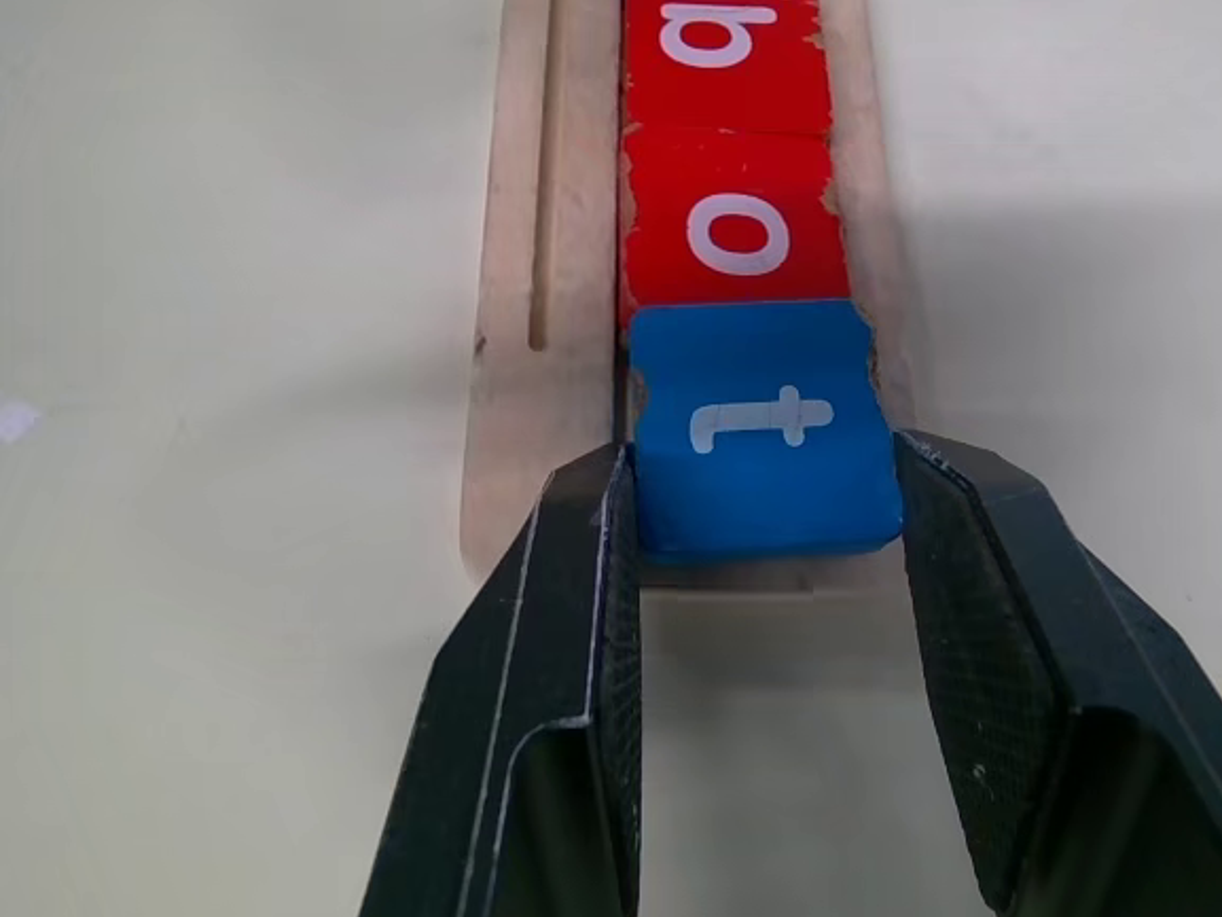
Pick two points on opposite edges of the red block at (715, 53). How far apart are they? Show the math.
Physical span ≈ 3.1 cm
Edge pixels: (625, 49), (824, 59)
Span in pixels = √((824 − 625)² + (59 − 49)²) = 199 px
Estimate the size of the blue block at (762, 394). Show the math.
Physical span ≈ 3.1 cm
Edge pixels: (757, 304), (773, 553)
Span in pixels = √((773 − 757)² + (553 − 304)²) = 250 px
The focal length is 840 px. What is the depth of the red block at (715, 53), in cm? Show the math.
Depth = focal length × physical span / span in pixels = 840 × 3.1 / 199 = 13.1 cm
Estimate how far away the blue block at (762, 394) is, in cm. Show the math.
Depth = focal length × physical span / span in pixels = 840 × 3.1 / 250 = 10.4 cm
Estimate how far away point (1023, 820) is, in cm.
6.3
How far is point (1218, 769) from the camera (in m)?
0.055
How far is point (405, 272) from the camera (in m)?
0.117
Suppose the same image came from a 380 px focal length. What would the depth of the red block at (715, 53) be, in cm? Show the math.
Depth = focal length × physical span / span in pixels = 380 × 3.1 / 199 = 5.9 cm
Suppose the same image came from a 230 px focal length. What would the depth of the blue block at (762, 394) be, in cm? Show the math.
Depth = focal length × physical span / span in pixels = 230 × 3.1 / 250 = 2.9 cm
